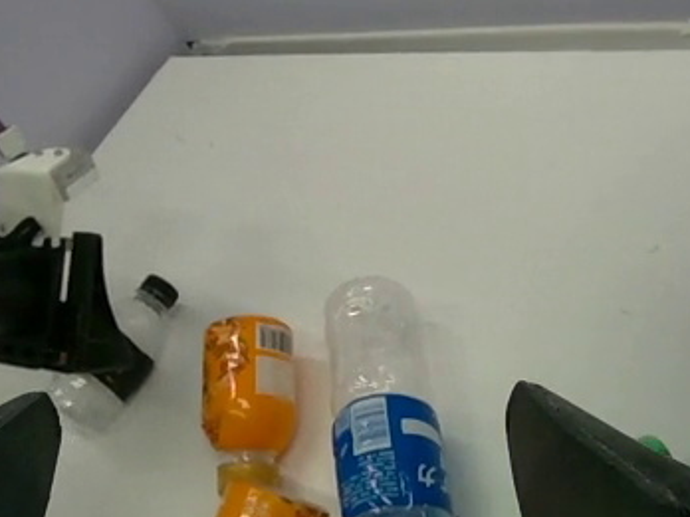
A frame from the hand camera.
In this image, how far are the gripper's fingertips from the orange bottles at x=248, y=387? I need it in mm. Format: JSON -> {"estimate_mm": 354}
